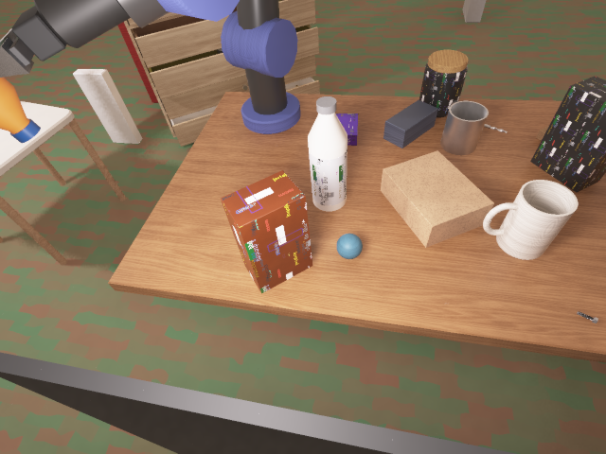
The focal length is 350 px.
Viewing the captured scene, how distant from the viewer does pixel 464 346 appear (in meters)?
1.114

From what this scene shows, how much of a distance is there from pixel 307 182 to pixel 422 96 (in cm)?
35.0

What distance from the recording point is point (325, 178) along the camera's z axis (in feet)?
1.975

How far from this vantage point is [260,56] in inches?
27.34

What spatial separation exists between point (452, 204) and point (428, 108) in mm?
297

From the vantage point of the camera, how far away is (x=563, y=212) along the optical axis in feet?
1.724

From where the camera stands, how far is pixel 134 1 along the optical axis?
1.194 feet

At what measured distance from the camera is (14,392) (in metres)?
1.136

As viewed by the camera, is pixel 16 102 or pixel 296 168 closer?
pixel 16 102

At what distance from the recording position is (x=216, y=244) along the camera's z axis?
2.085 ft

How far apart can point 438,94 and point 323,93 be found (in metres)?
1.474

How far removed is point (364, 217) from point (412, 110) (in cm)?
29.5

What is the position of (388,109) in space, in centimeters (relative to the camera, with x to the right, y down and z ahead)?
(20.9, -28.7, 86.4)

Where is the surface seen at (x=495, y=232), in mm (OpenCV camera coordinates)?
(309, 8, 569)

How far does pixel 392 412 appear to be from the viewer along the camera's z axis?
3.318 feet

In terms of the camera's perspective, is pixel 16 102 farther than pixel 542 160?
No
